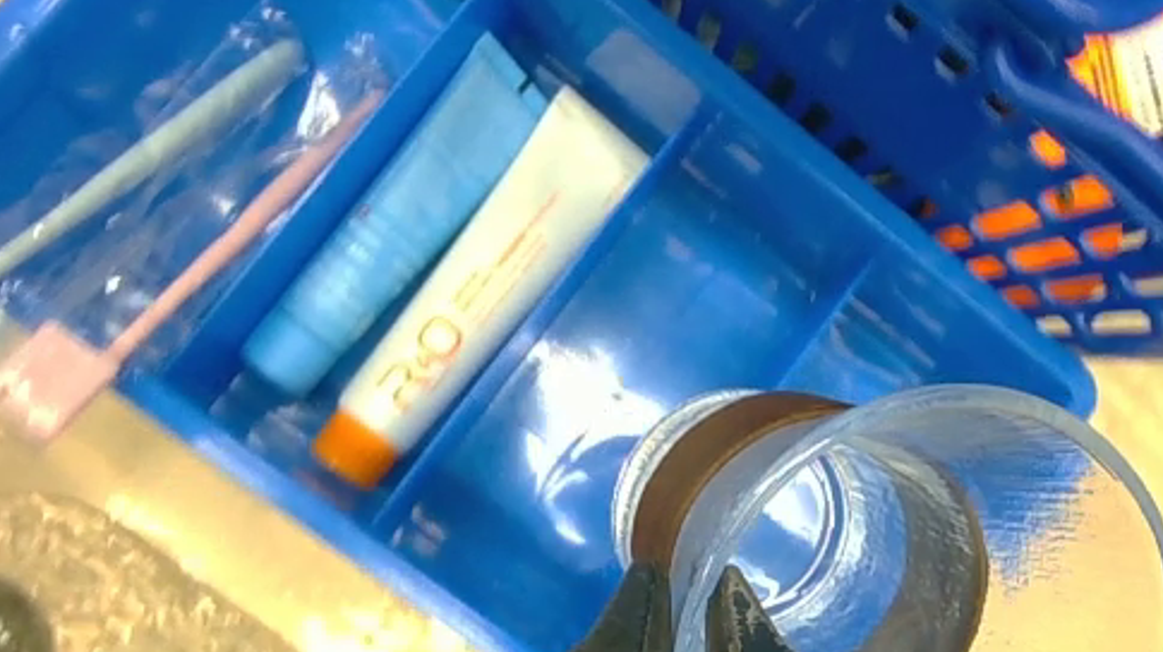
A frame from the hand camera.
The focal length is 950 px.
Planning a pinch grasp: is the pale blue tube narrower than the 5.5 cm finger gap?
Yes.

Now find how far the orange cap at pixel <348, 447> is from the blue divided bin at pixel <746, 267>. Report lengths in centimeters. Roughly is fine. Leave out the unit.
17

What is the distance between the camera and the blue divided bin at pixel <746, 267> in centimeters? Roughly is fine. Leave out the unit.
39

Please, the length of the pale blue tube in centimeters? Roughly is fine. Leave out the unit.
15

